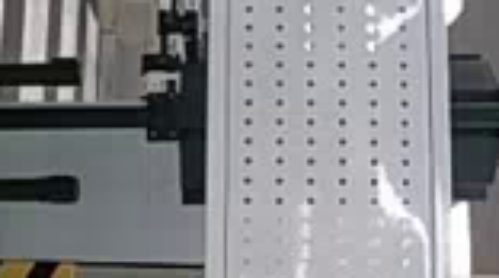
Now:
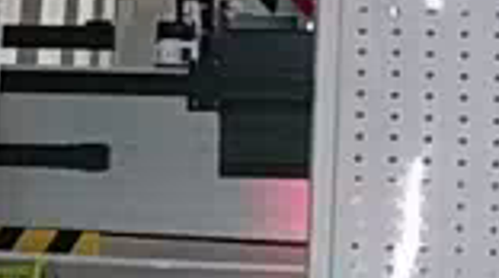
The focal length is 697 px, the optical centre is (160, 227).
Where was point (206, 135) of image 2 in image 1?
[167, 164]
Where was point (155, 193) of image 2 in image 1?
[129, 223]
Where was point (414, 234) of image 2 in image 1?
[300, 249]
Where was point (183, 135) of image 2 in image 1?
[146, 165]
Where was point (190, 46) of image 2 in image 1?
[174, 77]
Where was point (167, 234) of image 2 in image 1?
[143, 263]
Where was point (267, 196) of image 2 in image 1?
hidden
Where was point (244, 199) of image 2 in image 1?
hidden
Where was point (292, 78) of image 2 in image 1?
hidden
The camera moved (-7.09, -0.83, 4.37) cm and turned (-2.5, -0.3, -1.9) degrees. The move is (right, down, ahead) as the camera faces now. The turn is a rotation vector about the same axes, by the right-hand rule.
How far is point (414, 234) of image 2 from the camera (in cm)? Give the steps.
Match in image 1: (300, 249)
Lens distortion: small
With the camera's turn undone = (300, 249) rotated by (2.5, 0.3, 1.9) degrees = (303, 223)
Shift in x = 303 - 414 = -111 px
Pixels from centre = 303 - 160 = 143 px
Depth = (focal length · move right - pixels from centre · move ahead) / shift = (697 · (-7.09) - 143 · 4.37) / (-111) = (-4941.73 - 624.91) / (-111) = -5566.64 / (-111) = 50.1 cm
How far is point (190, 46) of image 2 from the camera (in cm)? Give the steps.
Match in image 1: (174, 77)
Lens distortion: small
With the camera's turn undone = (174, 77) rotated by (2.5, 0.3, 1.9) degrees = (183, 45)
Shift in x = 183 - 190 = -7 px, too small to triangulate
Depth ≈ 879.3 cm
